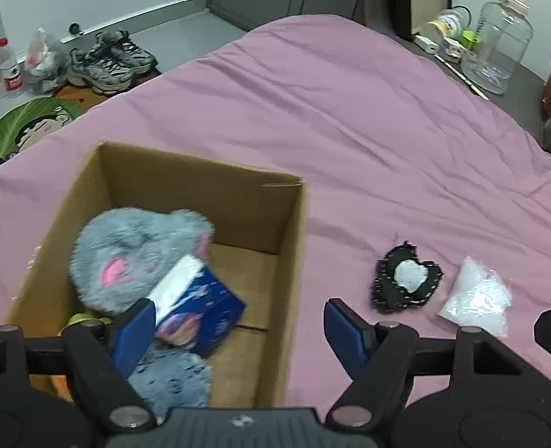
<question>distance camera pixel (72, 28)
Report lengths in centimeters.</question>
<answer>106.9 cm</answer>
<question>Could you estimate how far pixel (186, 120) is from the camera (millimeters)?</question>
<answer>398 mm</answer>
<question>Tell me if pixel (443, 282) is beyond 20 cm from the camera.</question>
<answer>yes</answer>
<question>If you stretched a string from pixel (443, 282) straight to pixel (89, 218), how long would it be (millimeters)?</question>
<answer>306 mm</answer>
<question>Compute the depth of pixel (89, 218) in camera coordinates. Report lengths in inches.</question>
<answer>9.8 in</answer>
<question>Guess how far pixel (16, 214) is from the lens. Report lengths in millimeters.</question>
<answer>293 mm</answer>
